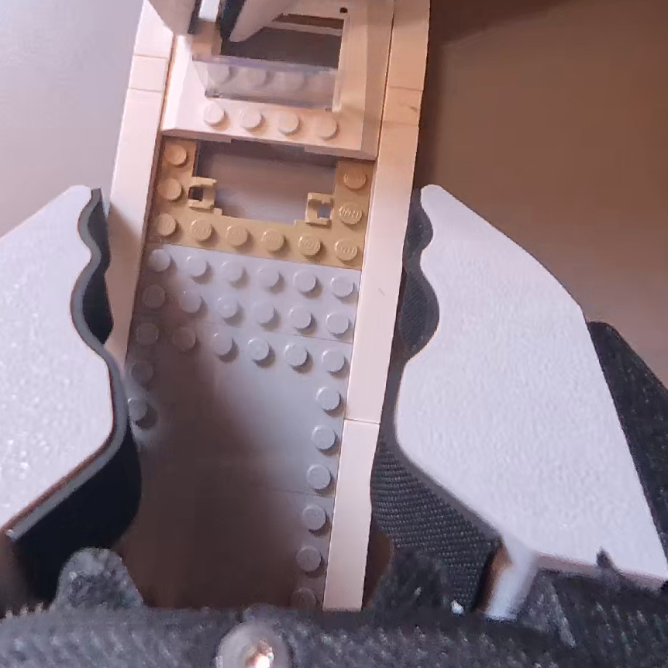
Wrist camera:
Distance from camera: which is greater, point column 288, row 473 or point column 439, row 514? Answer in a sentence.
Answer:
Looking at point column 288, row 473 and point column 439, row 514, the one further back is point column 288, row 473.
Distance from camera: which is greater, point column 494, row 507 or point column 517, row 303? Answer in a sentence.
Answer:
Looking at point column 494, row 507 and point column 517, row 303, the one further back is point column 517, row 303.
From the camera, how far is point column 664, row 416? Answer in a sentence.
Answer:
The depth at point column 664, row 416 is 8.4 cm.
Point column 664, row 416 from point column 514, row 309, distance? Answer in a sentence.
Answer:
The vector from point column 664, row 416 to point column 514, row 309 has a length of 2.3 cm.
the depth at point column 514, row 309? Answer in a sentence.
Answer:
In this image, the depth of point column 514, row 309 is roughly 9.7 cm.
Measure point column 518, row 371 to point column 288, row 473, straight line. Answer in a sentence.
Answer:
As the crow flies, point column 518, row 371 to point column 288, row 473 is 6.7 cm.
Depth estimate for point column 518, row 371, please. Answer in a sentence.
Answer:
The distance between the lens and point column 518, row 371 is 8.8 cm.
